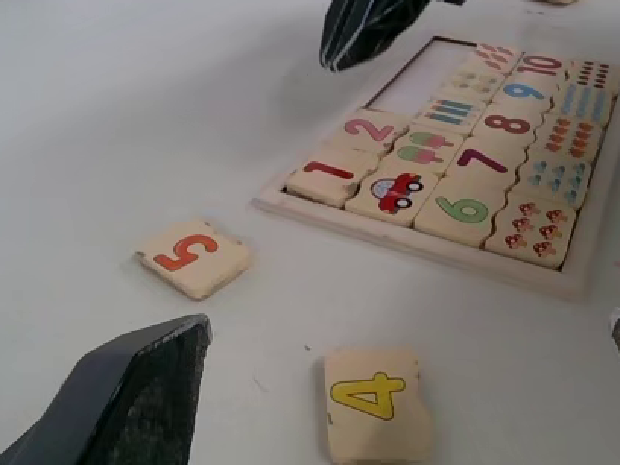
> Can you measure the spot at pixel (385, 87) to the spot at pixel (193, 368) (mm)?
255 millimeters.
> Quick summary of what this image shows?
A wooden number-matching puzzle sits partly filled on a white surface, with loose 4 and 5 tiles beside it and dark gripper parts at the edges of the view.
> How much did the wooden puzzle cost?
Can't tell the price from a photo.
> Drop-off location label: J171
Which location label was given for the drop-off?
The drop-off label is J171.
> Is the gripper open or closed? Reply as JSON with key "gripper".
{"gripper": "open"}
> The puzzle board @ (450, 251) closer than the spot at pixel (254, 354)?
No.
